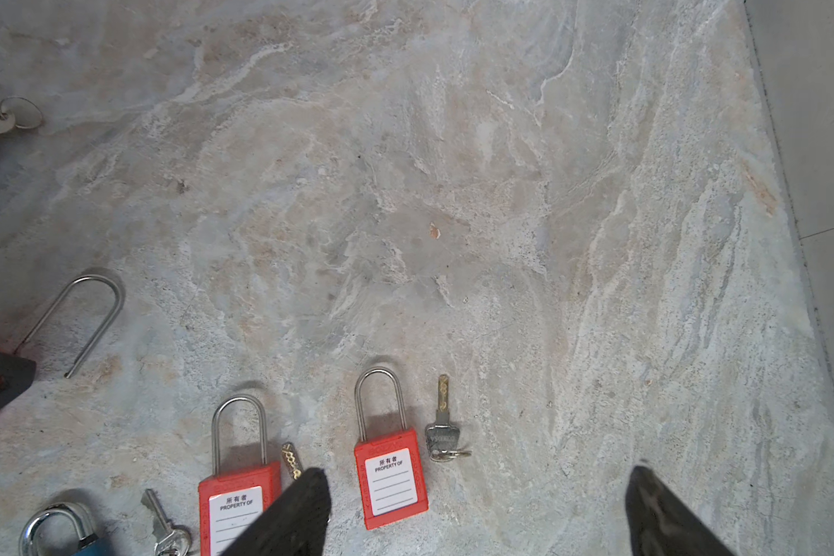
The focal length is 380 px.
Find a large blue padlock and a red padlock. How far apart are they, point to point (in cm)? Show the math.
Large blue padlock: at (94, 548), depth ≈ 20.5 cm
Red padlock: at (388, 457), depth ≈ 23.4 cm
Offset in the image plane ≈ 15.9 cm
Depth offset = 23.4 - 20.5 = 2.9 cm
Total distance = √(offset in the image plane² + depth offset²) = √(15.9² + 2.9²) = 16.2 cm
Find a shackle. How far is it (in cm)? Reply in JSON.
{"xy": [380, 369], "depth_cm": 25.2}
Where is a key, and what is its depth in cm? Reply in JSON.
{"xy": [172, 536], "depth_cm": 22.0}
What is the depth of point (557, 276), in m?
0.304
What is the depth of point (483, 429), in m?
0.269
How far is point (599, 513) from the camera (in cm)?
27.3
